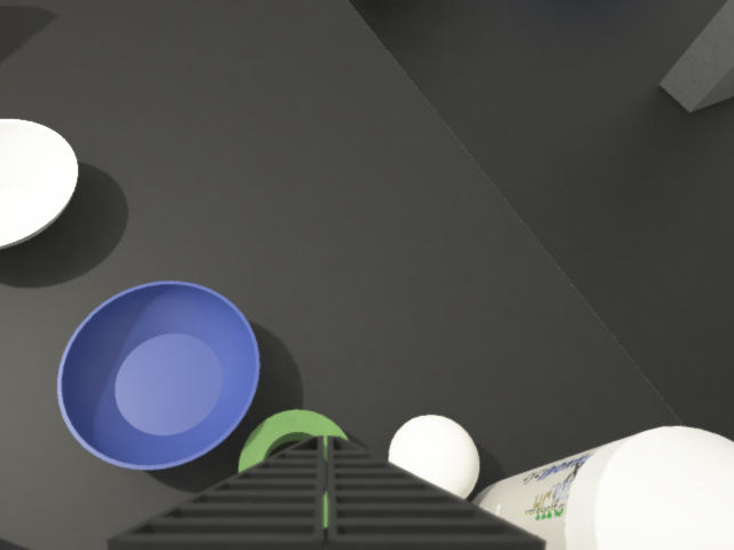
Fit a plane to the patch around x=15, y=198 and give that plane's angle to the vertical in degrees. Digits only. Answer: 90
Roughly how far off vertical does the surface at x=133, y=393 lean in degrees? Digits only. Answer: 90
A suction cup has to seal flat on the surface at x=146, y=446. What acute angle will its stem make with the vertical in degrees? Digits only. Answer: 43
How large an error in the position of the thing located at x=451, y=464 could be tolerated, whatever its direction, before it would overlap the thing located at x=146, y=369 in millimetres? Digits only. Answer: 66
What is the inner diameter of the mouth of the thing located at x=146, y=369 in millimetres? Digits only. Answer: 85
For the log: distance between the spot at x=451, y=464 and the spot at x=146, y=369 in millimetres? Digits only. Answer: 149
